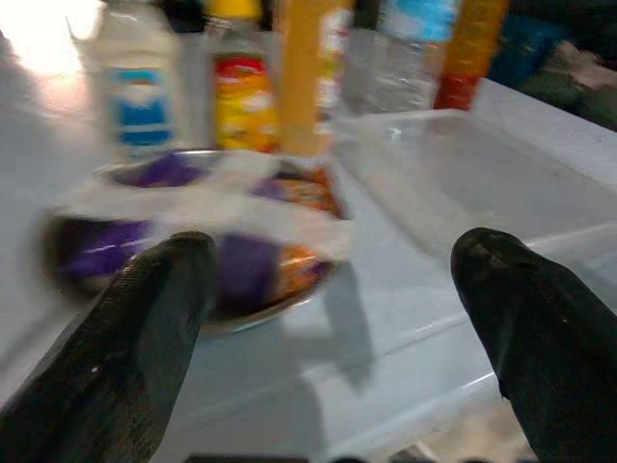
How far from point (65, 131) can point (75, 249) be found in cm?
22.8

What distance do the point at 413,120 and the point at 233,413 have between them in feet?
0.87

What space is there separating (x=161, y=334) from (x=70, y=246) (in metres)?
0.17

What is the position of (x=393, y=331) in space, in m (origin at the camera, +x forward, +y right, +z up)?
(0.208, 0.043, -0.052)

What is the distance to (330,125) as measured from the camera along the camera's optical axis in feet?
1.13

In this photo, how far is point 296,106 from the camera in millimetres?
324

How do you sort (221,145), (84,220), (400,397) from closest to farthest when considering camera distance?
1. (400,397)
2. (84,220)
3. (221,145)

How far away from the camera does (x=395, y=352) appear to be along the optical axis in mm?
198

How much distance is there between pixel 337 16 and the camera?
0.950 ft

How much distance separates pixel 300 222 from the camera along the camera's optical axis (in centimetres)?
21.6

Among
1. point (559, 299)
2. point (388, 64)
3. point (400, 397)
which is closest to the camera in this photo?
point (559, 299)

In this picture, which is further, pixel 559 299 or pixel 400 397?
pixel 400 397

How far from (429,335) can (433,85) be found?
0.899ft

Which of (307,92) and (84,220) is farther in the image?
(307,92)

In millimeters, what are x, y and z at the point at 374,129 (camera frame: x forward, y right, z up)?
(312, 49, 82)

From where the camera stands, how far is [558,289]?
0.07 m

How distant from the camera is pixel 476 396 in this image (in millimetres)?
187

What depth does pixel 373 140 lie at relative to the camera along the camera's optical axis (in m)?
0.30

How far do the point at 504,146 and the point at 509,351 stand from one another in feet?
1.24

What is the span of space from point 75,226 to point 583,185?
388mm

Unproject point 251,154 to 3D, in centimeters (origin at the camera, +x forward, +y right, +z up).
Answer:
(27.8, -4.4, 5.5)

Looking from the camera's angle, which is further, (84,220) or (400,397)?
(84,220)

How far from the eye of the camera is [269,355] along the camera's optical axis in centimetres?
19.0
